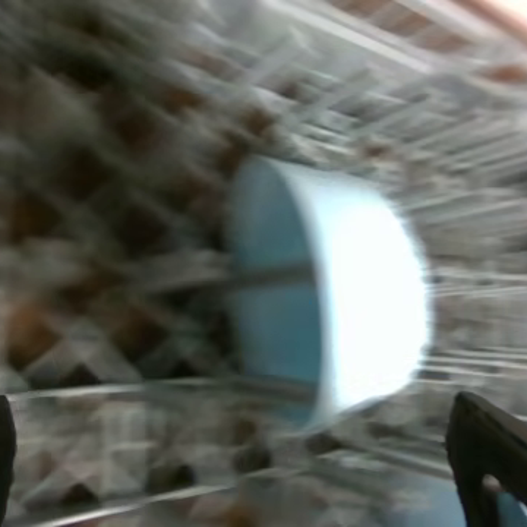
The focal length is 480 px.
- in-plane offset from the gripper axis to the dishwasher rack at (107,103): 7 cm left, then 4 cm up
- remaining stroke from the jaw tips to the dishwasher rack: 19 cm
